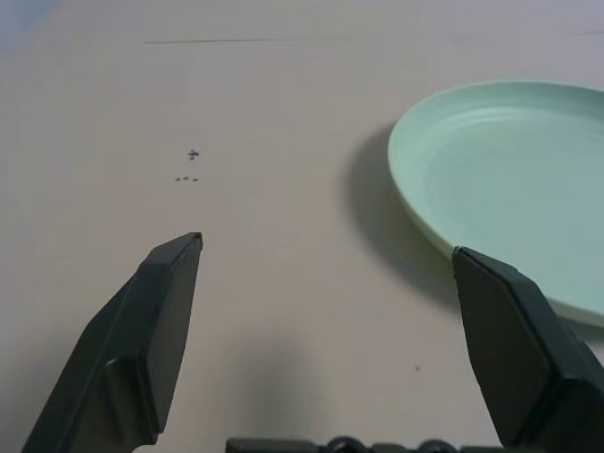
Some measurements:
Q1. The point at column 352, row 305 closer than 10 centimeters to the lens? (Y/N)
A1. N

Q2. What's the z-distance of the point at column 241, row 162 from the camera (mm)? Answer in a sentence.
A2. The point at column 241, row 162 lies at roughly 288 millimeters from the camera.

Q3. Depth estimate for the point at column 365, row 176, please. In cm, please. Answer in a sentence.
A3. Measured from the camera, the point at column 365, row 176 is 27.4 centimeters away.

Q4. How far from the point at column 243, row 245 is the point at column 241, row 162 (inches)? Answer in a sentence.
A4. The distance separating the point at column 241, row 162 and the point at column 243, row 245 is roughly 2.7 inches.

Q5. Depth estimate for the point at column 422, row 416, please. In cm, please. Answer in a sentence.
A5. The distance between the lens and the point at column 422, row 416 is 17.3 centimeters.

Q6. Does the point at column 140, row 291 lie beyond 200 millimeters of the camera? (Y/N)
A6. N

